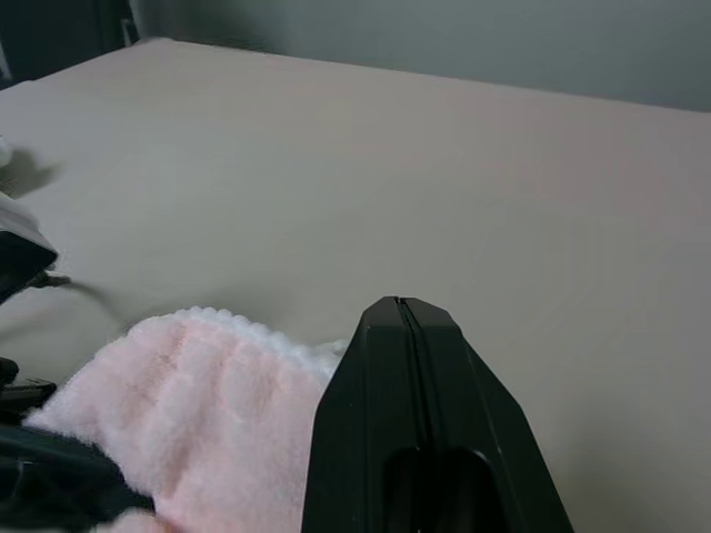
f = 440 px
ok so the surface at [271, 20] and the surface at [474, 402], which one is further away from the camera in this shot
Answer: The surface at [271, 20].
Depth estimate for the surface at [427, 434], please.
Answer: 6.0 cm.
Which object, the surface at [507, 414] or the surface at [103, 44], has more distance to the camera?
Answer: The surface at [103, 44].
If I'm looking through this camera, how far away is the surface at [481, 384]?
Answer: 6.7 cm.
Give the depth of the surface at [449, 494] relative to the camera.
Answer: 6.0 cm.
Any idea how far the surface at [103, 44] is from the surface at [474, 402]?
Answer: 100.5 cm.
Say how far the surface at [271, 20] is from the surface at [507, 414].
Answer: 97.2 cm.
